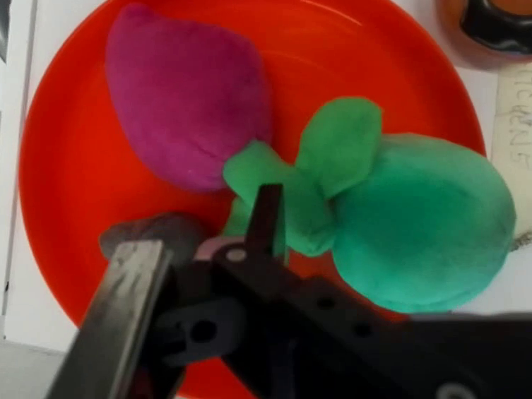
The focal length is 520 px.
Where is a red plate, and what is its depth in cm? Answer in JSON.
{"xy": [345, 47], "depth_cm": 21.5}
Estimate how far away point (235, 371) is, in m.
0.113
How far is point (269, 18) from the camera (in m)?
0.212
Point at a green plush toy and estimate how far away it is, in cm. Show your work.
Position in the image: (398, 200)
Edge pixels: (249, 145), (502, 262)
Apparent size = √((502 − 249)² + (262 − 145)²) = 279 px
True size ≈ 9.5 cm
Depth = focal length × true size ÷ apparent size = 520 × 9.5 ÷ 279 = 17.7 cm
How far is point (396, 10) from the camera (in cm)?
19.3
